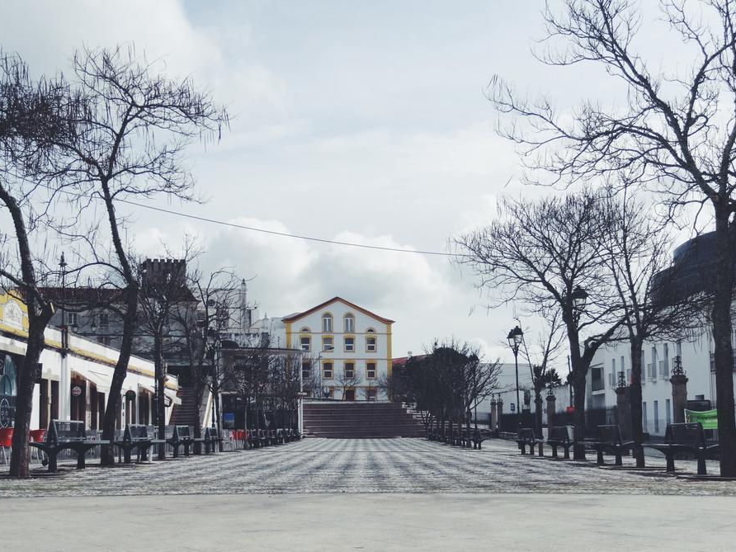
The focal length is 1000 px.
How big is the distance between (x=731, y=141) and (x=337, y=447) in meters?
32.6

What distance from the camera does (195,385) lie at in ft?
113

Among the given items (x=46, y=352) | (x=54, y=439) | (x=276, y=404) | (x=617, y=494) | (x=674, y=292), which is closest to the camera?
(x=617, y=494)

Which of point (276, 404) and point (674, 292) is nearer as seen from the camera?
point (674, 292)

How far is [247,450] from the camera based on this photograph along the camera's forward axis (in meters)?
41.8

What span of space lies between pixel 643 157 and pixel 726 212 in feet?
5.23

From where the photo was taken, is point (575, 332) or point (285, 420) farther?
point (285, 420)

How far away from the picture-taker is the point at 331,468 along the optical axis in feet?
75.4

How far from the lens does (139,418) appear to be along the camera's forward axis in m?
63.1

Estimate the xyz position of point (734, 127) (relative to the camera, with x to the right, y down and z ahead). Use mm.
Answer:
(5875, -2380, 16079)

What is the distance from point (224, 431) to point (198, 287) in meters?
9.45

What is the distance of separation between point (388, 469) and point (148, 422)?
45433 mm

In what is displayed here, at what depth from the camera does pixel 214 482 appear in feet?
55.3

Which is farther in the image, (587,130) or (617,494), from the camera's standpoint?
(587,130)

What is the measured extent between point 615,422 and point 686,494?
34746mm

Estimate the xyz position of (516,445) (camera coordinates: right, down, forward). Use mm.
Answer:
(7091, 8103, 47845)

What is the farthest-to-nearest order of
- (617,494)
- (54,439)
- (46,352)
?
(46,352) → (54,439) → (617,494)

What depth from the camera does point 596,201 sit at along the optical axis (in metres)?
26.0

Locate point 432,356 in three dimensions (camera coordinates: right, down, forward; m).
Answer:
(3.80, 4.75, 58.56)

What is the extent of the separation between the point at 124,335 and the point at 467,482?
9.26 m

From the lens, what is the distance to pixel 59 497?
1302 centimetres

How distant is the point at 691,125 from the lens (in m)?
16.6

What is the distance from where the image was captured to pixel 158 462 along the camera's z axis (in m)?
26.9
